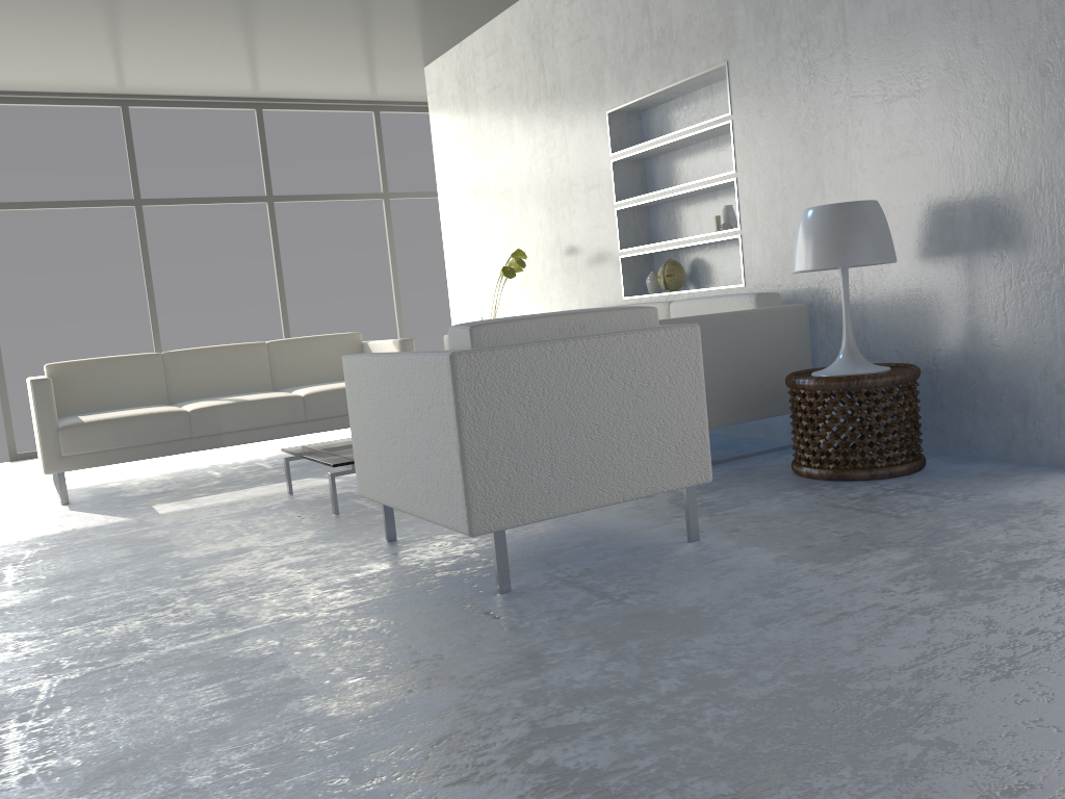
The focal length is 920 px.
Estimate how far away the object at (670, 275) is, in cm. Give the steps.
Edges: (671, 258), (671, 291)
Actual span ≈ 17.1 cm
Apparent span = 291 − 258 = 33 px
Distance from the camera = focal length × actual span ÷ apparent span = 920 × 17.1 ÷ 33 = 476.7 cm
